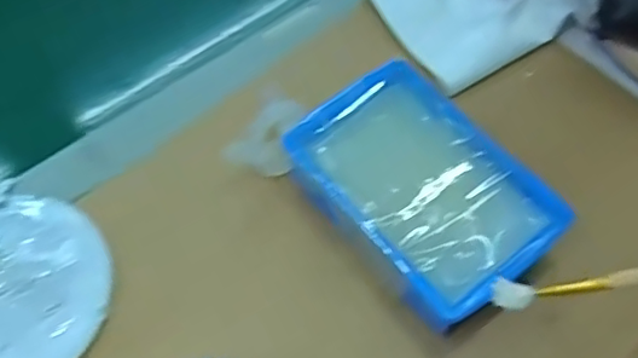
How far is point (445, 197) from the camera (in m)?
0.372
